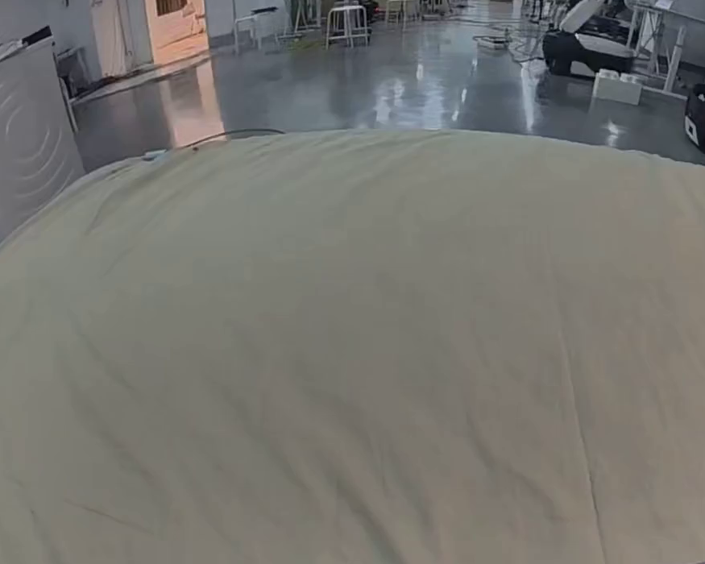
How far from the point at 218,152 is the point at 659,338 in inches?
27.80

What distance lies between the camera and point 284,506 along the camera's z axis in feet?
0.795

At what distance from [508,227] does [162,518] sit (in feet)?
1.298

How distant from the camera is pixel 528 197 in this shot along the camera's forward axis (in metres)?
0.500

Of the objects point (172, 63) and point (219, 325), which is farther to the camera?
point (172, 63)

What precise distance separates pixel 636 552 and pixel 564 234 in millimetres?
329

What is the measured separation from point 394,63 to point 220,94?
145.9cm

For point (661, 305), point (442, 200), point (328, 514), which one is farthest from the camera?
point (442, 200)

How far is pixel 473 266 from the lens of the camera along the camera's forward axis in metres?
0.398

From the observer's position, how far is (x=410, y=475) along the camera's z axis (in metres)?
0.244

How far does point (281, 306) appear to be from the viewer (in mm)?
390

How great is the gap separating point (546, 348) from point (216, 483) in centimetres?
24.5

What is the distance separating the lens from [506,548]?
7.76 inches

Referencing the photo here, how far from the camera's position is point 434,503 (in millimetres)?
227

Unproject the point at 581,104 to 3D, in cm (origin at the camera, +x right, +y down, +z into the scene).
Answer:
(133.7, -120.2, 255.4)

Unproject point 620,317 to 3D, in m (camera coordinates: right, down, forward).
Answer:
(0.213, 0.023, 0.322)

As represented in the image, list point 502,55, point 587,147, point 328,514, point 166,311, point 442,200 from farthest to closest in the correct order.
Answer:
point 502,55 → point 587,147 → point 442,200 → point 166,311 → point 328,514

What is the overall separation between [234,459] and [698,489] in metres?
0.292

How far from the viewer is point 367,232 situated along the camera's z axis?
0.468 m

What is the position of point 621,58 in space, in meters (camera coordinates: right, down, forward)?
(1.808, -1.804, 2.807)

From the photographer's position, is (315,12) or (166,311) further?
(315,12)

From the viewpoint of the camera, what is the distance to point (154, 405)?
12.77 inches

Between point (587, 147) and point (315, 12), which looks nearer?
point (587, 147)
